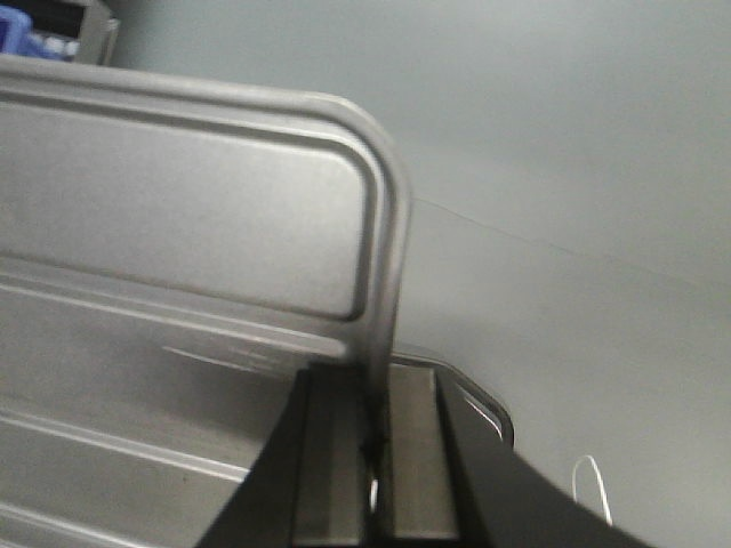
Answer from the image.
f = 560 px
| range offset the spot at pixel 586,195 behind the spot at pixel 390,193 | 76 cm. |
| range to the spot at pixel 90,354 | 14 cm. |
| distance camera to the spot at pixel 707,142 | 92 cm. |
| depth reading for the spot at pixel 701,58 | 87 cm. |
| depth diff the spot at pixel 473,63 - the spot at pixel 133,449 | 82 cm. |
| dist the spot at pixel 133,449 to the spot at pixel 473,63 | 93 cm. |
